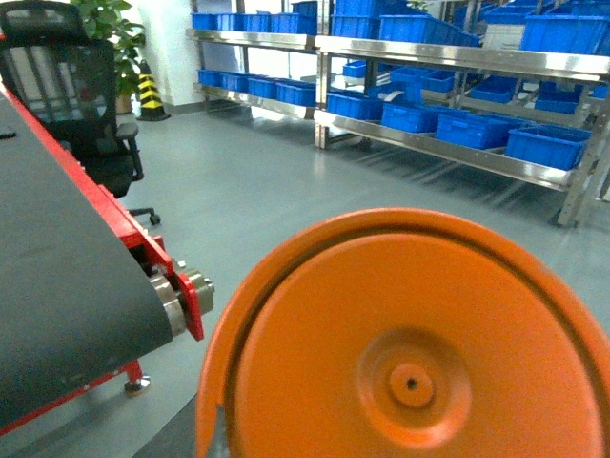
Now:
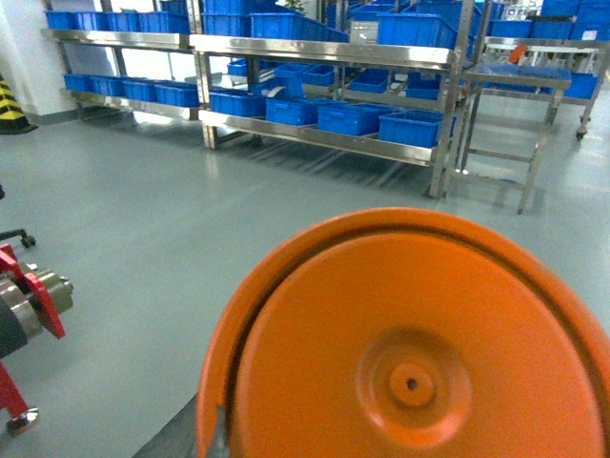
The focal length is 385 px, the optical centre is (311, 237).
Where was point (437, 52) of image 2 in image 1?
[595, 60]
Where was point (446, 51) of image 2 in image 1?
[606, 59]
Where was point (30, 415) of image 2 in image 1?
[143, 382]
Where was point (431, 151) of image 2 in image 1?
[567, 173]
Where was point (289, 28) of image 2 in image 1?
[420, 30]
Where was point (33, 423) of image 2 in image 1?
[145, 390]
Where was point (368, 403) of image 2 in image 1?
moved
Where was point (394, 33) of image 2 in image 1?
[543, 38]
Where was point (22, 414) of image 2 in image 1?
[137, 380]
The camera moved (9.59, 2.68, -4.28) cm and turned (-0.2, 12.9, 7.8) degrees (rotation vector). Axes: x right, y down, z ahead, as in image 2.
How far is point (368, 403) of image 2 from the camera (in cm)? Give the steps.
Same point in image 1: it moved, so can't triangulate
Estimated depth: about 11.7 cm
